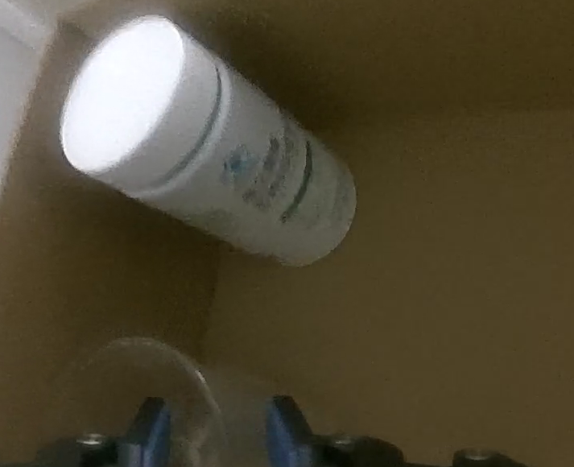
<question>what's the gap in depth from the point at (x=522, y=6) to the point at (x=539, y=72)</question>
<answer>Approximately 2.7 centimeters.</answer>
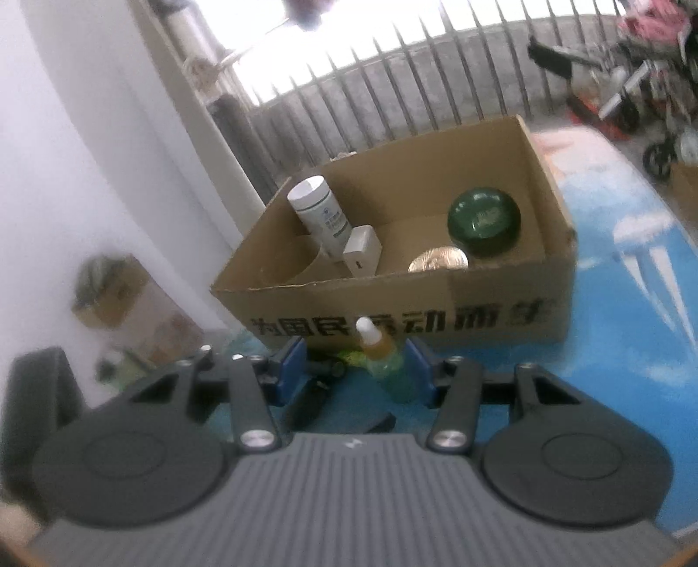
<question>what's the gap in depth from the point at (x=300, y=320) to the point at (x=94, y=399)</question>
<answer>Approximately 86.1 centimeters.</answer>
